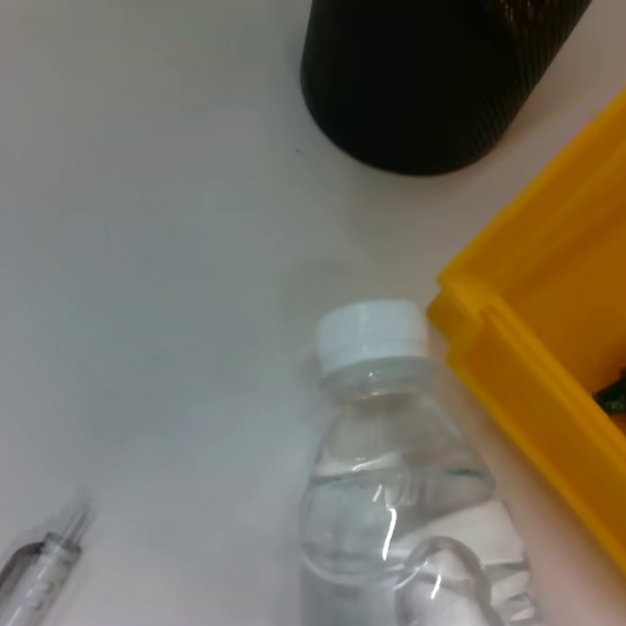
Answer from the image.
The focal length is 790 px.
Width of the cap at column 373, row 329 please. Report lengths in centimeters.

Approximately 1.6 cm.

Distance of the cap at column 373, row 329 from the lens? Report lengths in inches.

Approximately 8.6 in.

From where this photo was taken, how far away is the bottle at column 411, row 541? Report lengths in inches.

Approximately 7.9 in.

